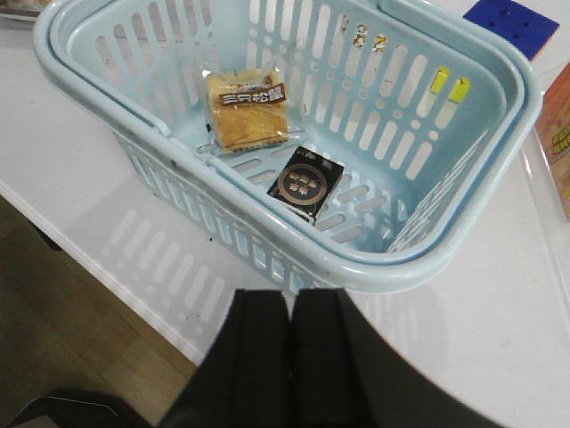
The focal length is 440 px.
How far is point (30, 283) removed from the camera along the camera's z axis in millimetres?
1228

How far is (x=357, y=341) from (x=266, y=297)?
0.097ft

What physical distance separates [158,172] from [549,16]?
2.008 ft

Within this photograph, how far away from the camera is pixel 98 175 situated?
459 millimetres

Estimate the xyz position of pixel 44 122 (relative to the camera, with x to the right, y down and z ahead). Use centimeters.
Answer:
(-26.3, -8.9, 48.8)

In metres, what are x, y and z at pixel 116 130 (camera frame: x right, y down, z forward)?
(-0.105, -0.046, 0.280)

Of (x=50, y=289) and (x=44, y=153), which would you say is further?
(x=50, y=289)

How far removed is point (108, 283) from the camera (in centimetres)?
40.4

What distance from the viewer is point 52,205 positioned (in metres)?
0.438

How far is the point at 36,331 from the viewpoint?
1.163 m

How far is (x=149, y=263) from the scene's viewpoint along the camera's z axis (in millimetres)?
415

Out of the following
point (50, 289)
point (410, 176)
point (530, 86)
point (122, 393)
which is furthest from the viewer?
point (50, 289)

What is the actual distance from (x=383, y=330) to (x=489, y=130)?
195mm

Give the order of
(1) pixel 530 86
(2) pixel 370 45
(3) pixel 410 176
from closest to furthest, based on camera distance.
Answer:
(1) pixel 530 86 → (2) pixel 370 45 → (3) pixel 410 176

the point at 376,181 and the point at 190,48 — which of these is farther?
the point at 376,181

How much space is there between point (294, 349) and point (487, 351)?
0.366m

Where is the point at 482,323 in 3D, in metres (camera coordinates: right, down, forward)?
(0.184, 0.110, 0.407)

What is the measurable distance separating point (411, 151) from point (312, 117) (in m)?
0.117

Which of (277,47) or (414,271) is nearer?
(414,271)

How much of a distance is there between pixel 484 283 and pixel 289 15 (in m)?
0.316

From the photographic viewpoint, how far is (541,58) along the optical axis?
23.16 inches

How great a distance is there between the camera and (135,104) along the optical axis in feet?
0.887

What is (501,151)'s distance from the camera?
271mm
